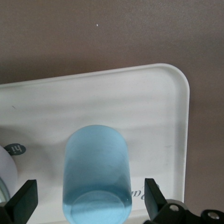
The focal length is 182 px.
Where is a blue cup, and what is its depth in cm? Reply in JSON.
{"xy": [97, 175], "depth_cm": 13.6}
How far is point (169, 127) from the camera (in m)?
0.212
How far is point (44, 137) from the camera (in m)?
0.208
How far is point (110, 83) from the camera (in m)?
0.190
